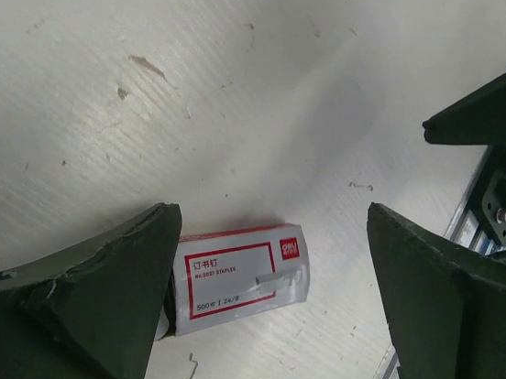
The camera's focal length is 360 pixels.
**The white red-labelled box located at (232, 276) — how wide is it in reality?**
39mm

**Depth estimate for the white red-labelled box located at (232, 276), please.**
159mm

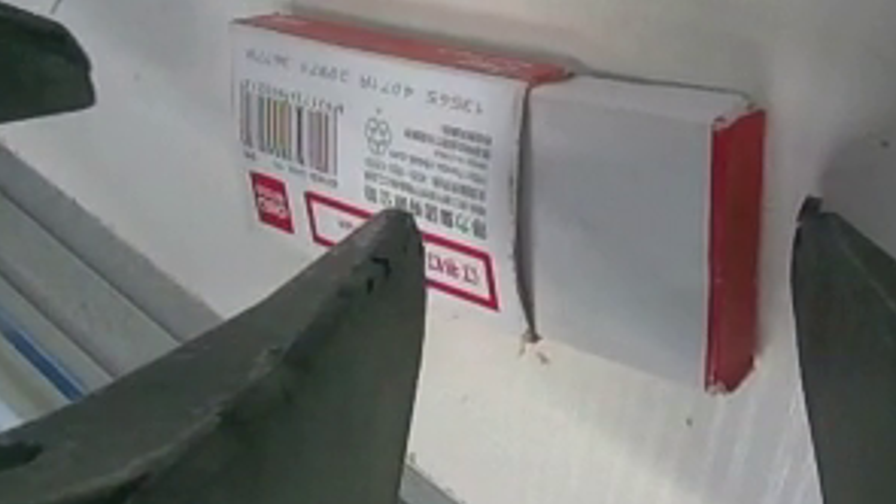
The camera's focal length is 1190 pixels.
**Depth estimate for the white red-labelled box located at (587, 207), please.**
158mm

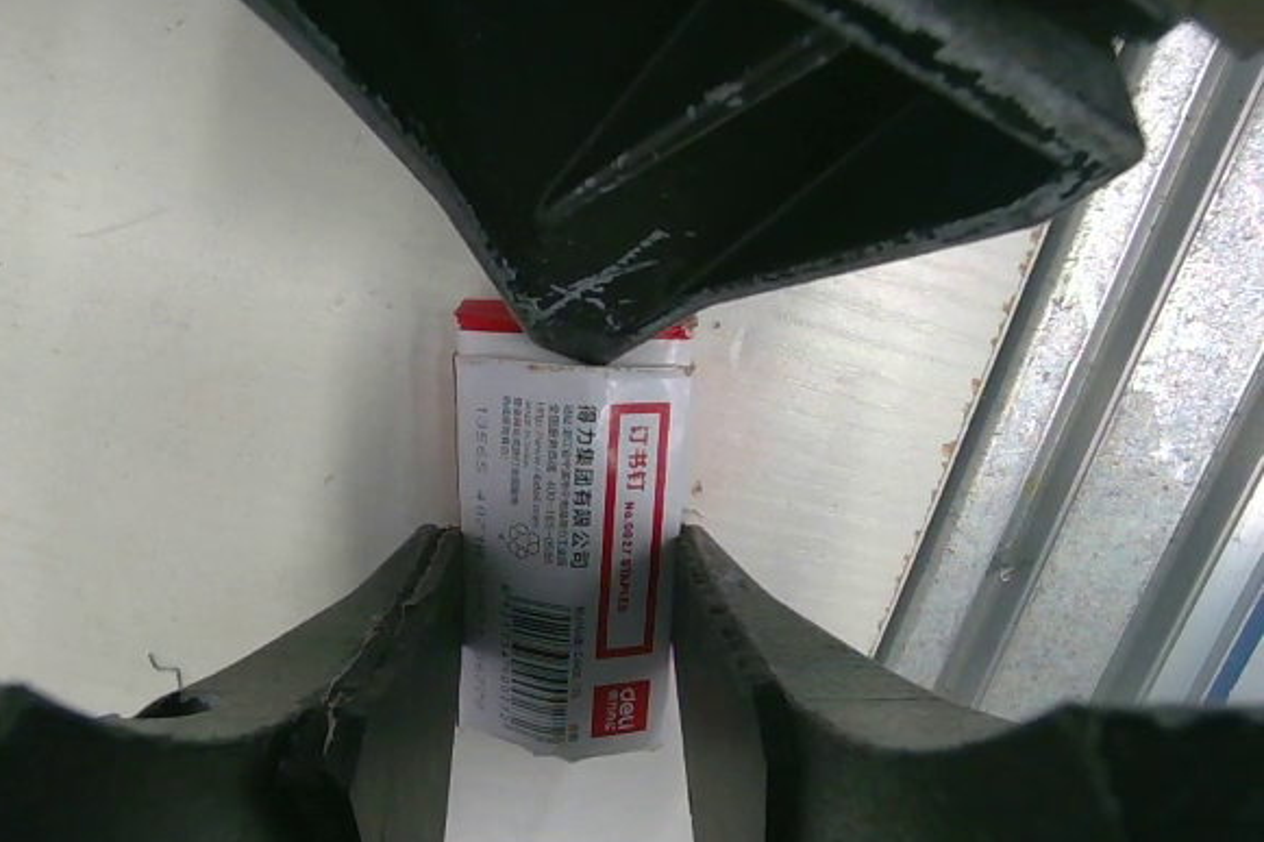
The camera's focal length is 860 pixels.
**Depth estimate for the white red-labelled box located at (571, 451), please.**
131mm

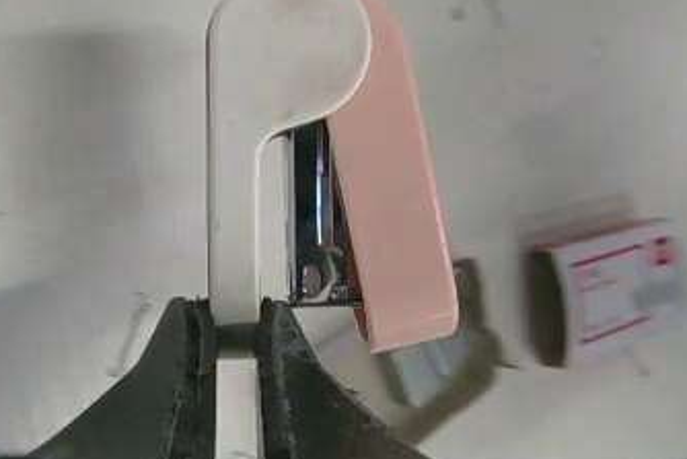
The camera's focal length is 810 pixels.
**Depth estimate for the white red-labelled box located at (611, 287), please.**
263mm

